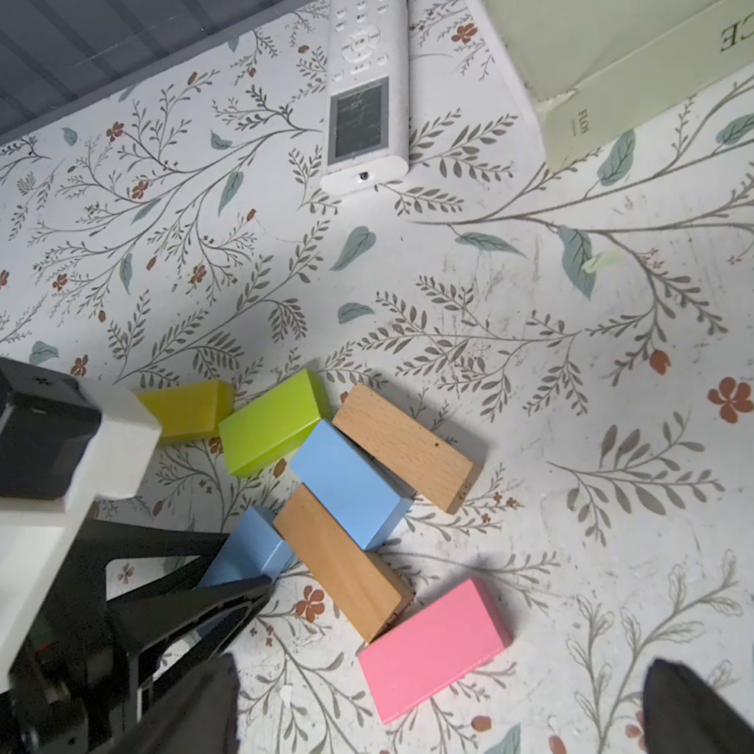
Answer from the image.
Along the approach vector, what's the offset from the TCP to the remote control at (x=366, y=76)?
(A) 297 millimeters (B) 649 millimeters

(A)

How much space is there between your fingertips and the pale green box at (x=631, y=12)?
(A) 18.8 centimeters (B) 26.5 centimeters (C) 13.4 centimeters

(B)

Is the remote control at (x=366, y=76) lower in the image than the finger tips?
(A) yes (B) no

(B)

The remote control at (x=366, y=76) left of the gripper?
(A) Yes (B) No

(A)

